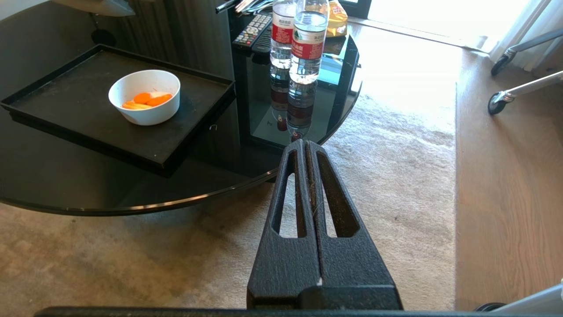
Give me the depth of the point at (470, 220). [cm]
Roughly 92 cm.

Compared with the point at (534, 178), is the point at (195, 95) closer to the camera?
Yes.

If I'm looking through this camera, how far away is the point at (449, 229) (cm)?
Roughly 89 cm.

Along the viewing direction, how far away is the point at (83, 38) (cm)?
Roughly 71 cm.

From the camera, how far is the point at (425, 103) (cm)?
Roughly 129 cm.

